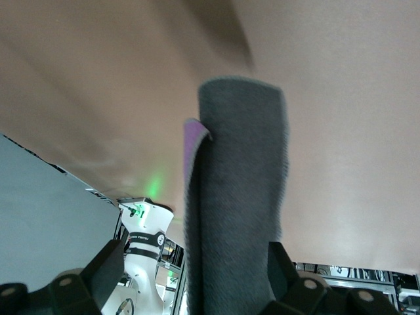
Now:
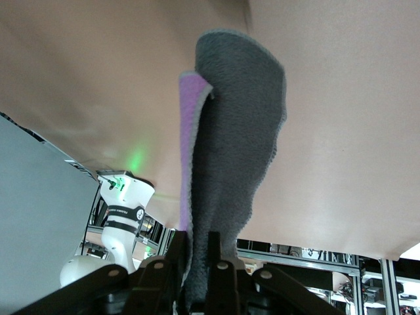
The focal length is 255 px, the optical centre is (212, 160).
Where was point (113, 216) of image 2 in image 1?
[134, 243]
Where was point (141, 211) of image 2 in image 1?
[161, 236]
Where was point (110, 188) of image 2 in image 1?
[131, 215]
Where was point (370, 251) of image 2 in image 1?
[403, 266]
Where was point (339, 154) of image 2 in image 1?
[354, 169]
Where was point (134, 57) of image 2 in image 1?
[147, 94]
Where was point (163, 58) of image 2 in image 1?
[174, 93]
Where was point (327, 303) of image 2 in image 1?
on the gripper
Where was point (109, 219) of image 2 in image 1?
[131, 246]
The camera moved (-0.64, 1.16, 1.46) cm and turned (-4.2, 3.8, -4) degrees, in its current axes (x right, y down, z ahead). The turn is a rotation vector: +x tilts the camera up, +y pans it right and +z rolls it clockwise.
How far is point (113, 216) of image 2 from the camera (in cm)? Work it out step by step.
In image 1: (134, 243)
Lens distortion: small
Corrected for the turn = (134, 243) rotated by (4.2, -3.8, 4) degrees = (112, 218)
Shift in y = 218 - 216 = 2 px, too small to triangulate
Depth ~ 91.0 cm
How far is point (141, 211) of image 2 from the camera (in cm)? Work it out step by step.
In image 1: (161, 236)
Lens distortion: small
Corrected for the turn = (161, 236) rotated by (4.2, -3.8, 4) degrees = (140, 213)
Shift in y = 213 - 211 = 2 px, too small to triangulate
Depth ~ 94.3 cm
